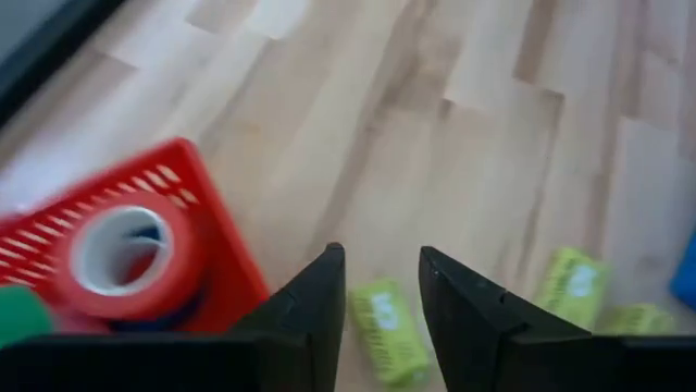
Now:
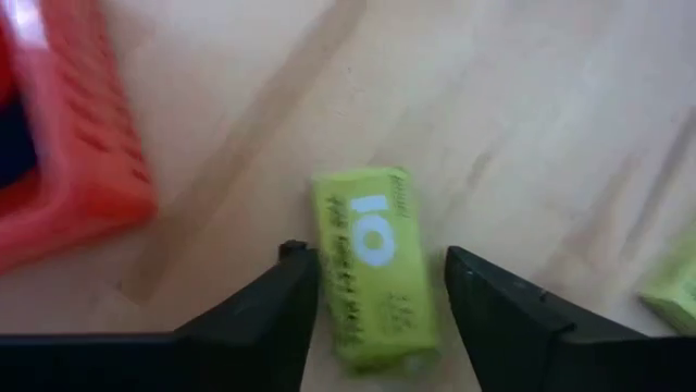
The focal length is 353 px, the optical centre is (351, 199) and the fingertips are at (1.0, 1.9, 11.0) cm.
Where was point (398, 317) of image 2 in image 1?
[405, 352]
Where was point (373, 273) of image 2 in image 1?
[389, 333]
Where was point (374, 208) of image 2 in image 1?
[384, 299]
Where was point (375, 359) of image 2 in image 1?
[399, 377]
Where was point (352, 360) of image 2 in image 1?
[388, 380]
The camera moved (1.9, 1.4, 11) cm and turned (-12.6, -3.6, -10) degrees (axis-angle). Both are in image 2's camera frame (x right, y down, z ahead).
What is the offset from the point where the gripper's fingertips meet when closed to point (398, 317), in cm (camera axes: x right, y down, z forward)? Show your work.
In image 1: (405, 352)
Lens distortion: too large to triangulate
Estimated depth ≈ 9.6 cm
Right of the camera = (x - centre x) * depth / focal length = (398 - 351) * 9.6 / 353 = 1.3 cm
Down from the camera = (y - centre y) * depth / focal length = (317 - 199) * 9.6 / 353 = 3.2 cm
From the fingertips = (right, down, depth) - fingertips = (1.3, 3.2, 9.6) - (1.0, 1.9, 11.0) = (0.3, 1.3, -1.4) cm
Between the fingers? yes
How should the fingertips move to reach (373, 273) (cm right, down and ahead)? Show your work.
In image 1: (389, 333)
Lens distortion: small
Without the rotation = (389, 333) rotated by (12.6, 3.6, 10) degrees = (393, 257)
Parallax in x = 393 - 373 = 20 px
Pixels from centre = 393 - 351 = 42 px
Depth = (focal length * move right - pixels from centre * move ahead) / parallax = (353 * 1.9 - 42 * 11) / 20 = (670.7 - 462) / 20 = 208.7 / 20 = 10.4 cm
Right of the camera = (x - centre x) * depth / focal length = (373 - 351) * 10.4 / 353 = 0.6 cm
Down from the camera = (y - centre y) * depth / focal length = (273 - 199) * 10.4 / 353 = 2.2 cm
From the fingertips = (right, down, depth) - fingertips = (0.6, 2.2, 10.4) - (1.0, 1.9, 11.0) = (-0.4, 0.3, -0.6) cm
Between the fingers? yes
